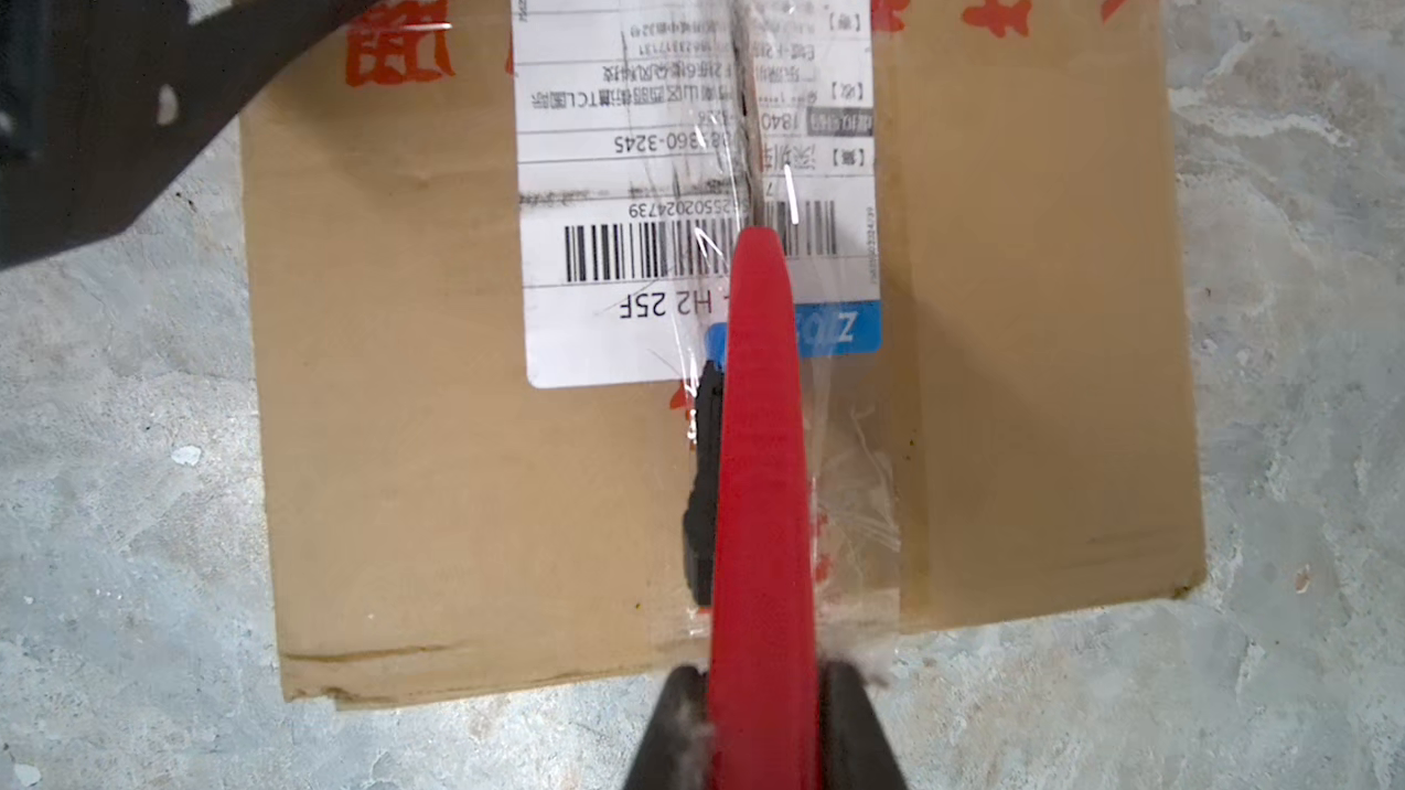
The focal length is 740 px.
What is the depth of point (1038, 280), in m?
0.170
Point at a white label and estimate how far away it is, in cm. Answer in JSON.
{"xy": [628, 1], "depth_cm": 15.6}
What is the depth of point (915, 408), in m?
0.166
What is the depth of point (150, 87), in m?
0.102
